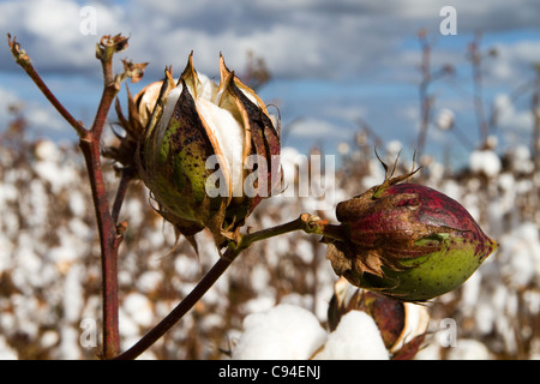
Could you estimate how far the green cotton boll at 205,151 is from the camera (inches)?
11.1 inches
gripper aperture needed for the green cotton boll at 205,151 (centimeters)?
3.7 centimeters
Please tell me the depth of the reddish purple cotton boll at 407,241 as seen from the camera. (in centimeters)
27.7 centimeters
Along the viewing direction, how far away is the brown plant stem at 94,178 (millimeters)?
310 millimeters
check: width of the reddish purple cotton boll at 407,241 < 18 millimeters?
no
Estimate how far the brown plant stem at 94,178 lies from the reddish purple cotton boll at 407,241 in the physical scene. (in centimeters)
9.4 centimeters
